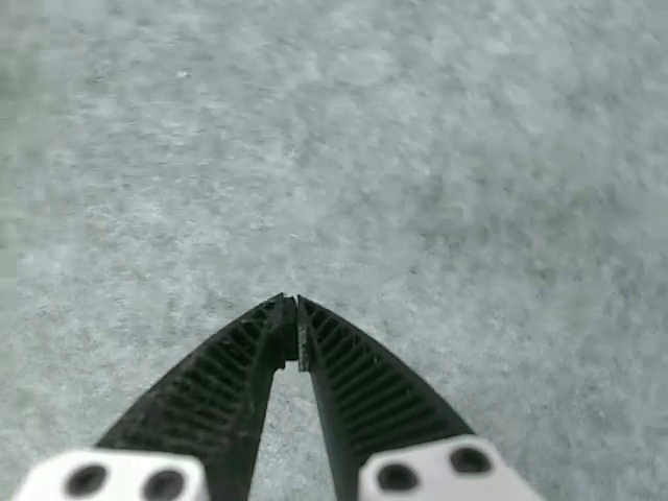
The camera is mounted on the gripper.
what depth is pixel x=60, y=134 at
Answer:
19.5cm.
What's the camera depth reading for pixel x=189, y=203?
Answer:
20.1cm.
camera to pixel x=337, y=227 distance pls
Answer:
20.5cm.
Please report the distance between the lens and pixel x=567, y=68.
Answer:
19.9cm.
